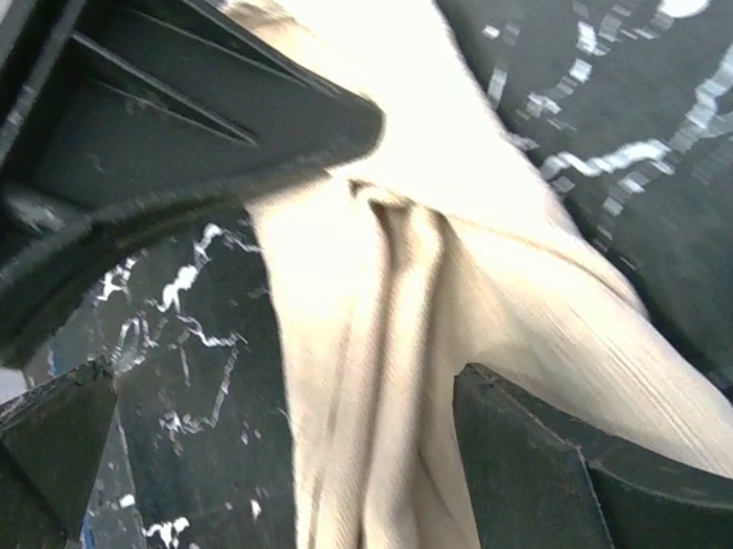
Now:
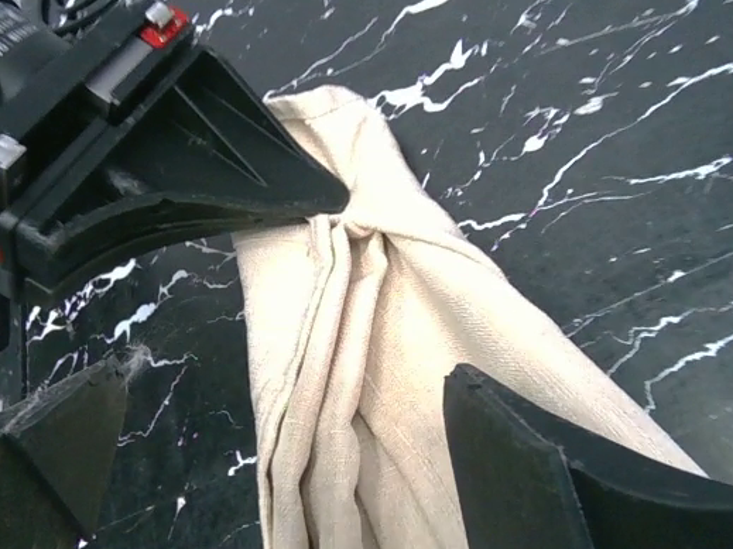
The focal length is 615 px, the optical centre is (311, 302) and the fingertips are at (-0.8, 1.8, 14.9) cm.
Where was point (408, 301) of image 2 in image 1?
[470, 302]
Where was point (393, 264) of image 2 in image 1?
[449, 249]
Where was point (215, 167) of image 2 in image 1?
[175, 135]
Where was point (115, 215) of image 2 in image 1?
[24, 275]
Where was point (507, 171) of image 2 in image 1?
[640, 62]
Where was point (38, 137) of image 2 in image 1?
out of view
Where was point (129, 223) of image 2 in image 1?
[58, 267]
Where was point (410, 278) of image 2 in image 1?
[473, 273]
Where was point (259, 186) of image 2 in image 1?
[245, 150]
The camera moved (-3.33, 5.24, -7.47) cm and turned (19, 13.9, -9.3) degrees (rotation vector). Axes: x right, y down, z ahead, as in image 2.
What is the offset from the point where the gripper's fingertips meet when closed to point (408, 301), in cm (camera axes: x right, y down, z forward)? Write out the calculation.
Match in image 1: (470, 302)
Lens distortion: small
Without the rotation = (470, 302) rotated by (-19, -13.9, 9.3) degrees = (302, 525)
Disparity in y = 525 - 301 = 224 px
Pixels from centre = 525 - 302 = 223 px
Depth = (focal length · move down - pixels from centre · move ahead) / disparity = (615 · 5.24 - 223 · (-7.47)) / 224 = (3222.6 - (-1665.81)) / 224 = 4888.41 / 224 = 21.8 cm
Right of the camera = (x - centre x) · depth / focal length = (408 - 311) · 21.8 / 615 = 3.4 cm
Down from the camera = (y - centre y) · depth / focal length = (301 - 302) · 21.8 / 615 = 0.0 cm
From the fingertips = (right, down, depth) - fingertips = (3.4, 0.0, 21.8) - (-0.8, 1.8, 14.9) = (4.2, -1.8, 6.9) cm
Between the fingers? no
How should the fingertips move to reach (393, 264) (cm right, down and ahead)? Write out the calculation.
Match in image 1: (449, 249)
Lens distortion: small
Without the rotation = (449, 249) rotated by (-19, -13.9, 9.3) degrees = (289, 466)
Disparity in y = 466 - 264 = 202 px
Pixels from centre = 466 - 302 = 164 px
Depth = (focal length · move down - pixels from centre · move ahead) / disparity = (615 · 5.24 - 164 · (-7.47)) / 202 = (3222.6 - (-1225.08)) / 202 = 4447.68 / 202 = 22.0 cm
Right of the camera = (x - centre x) · depth / focal length = (393 - 311) · 22.0 / 615 = 2.9 cm
Down from the camera = (y - centre y) · depth / focal length = (264 - 302) · 22.0 / 615 = -1.4 cm
From the fingertips = (right, down, depth) - fingertips = (2.9, -1.4, 22.0) - (-0.8, 1.8, 14.9) = (3.7, -3.2, 7.1) cm
Between the fingers? no
